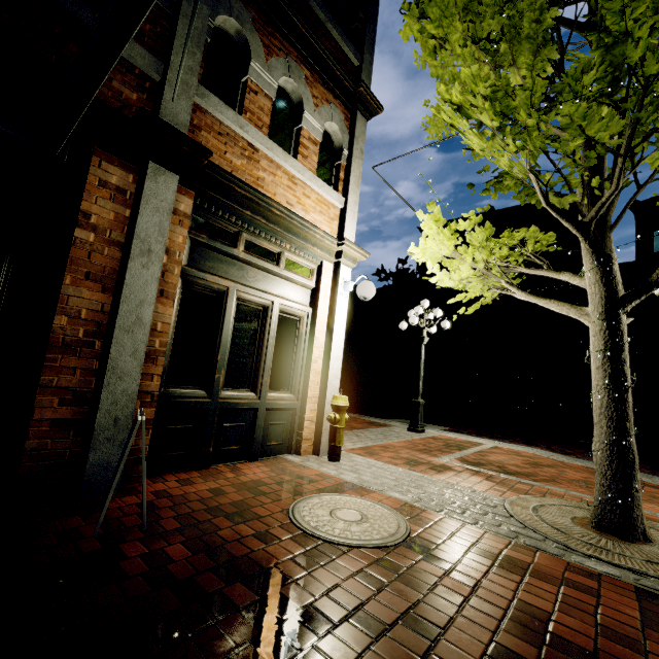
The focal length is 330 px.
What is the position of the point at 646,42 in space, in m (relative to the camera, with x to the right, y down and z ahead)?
(2.07, -1.87, 2.15)

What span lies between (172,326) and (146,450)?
1292 mm

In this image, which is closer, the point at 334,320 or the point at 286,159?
the point at 286,159

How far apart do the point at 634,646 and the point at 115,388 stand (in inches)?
154

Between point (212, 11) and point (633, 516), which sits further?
point (212, 11)

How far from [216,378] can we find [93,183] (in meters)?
2.31

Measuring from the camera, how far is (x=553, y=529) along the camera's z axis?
3.14 meters

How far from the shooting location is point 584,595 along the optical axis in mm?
2174

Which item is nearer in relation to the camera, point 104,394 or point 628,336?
point 104,394

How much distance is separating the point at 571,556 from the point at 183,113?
17.7 ft

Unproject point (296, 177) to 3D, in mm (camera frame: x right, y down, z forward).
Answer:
(-495, -2247, 4875)

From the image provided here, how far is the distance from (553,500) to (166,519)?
434 cm

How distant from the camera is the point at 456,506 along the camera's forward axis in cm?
353

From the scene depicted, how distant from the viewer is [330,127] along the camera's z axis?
562cm

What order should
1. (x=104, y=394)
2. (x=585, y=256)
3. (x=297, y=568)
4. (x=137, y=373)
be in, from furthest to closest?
(x=585, y=256)
(x=137, y=373)
(x=104, y=394)
(x=297, y=568)

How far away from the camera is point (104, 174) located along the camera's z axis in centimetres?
311

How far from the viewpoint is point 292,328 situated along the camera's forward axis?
519cm

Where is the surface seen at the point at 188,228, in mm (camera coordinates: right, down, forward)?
(-1612, -1163, 3779)

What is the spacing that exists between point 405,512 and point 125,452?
256 centimetres

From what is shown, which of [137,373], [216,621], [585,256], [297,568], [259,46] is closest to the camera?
[216,621]

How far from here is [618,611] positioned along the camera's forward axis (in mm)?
2066

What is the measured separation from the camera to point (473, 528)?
120 inches

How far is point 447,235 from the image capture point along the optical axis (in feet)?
15.0
